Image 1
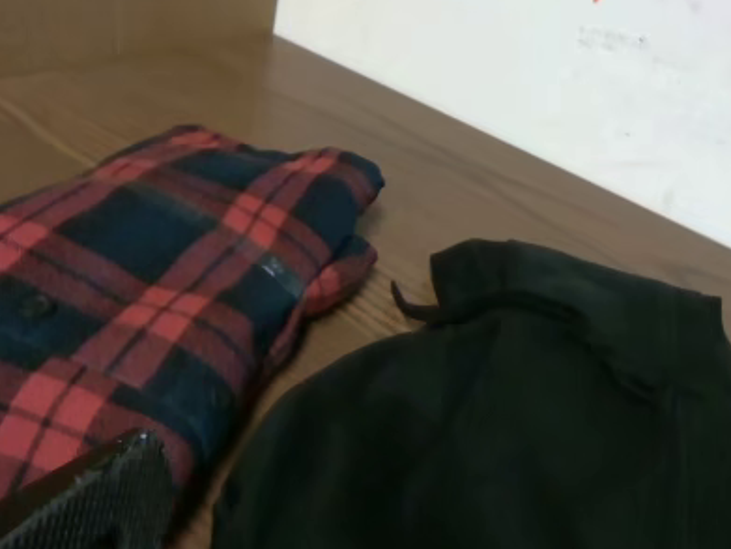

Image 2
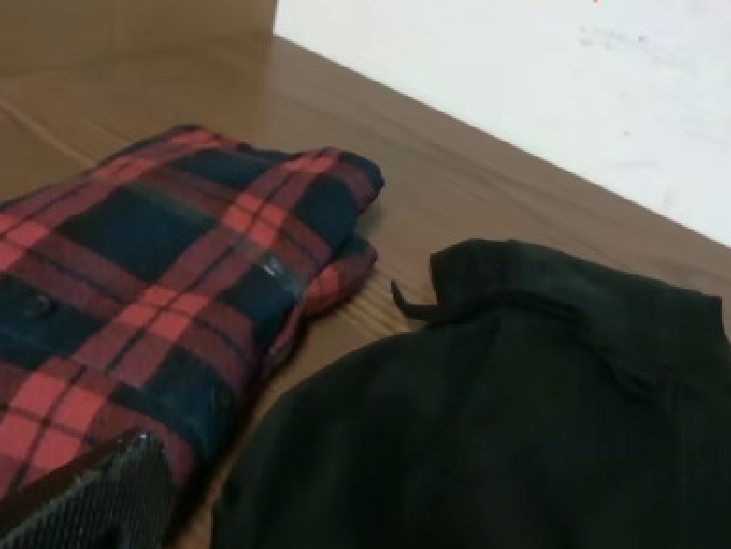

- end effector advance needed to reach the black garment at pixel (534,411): 13.6 cm.
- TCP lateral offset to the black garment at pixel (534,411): 3.9 cm right.
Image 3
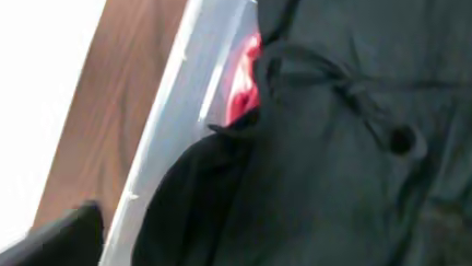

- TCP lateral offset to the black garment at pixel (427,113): 9.9 cm right.
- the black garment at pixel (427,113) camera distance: 20.1 cm.
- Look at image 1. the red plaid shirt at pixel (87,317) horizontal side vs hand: Left.
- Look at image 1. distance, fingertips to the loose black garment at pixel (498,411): 17.2 cm.
